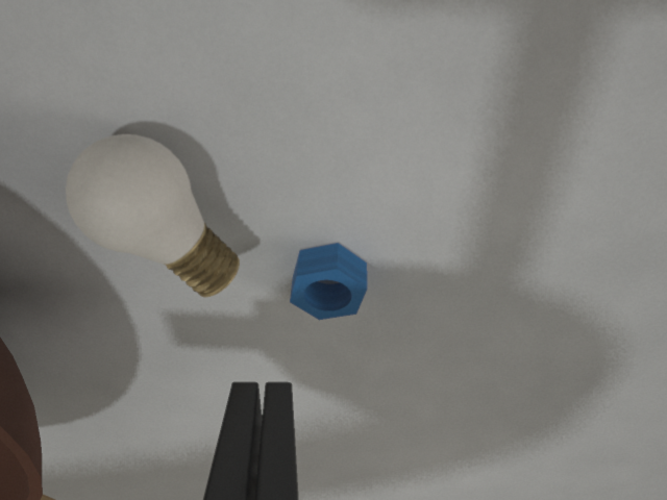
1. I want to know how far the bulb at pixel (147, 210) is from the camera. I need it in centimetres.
approx. 8.6 centimetres
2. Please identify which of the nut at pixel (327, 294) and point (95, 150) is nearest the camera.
point (95, 150)
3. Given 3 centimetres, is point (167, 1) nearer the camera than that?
no
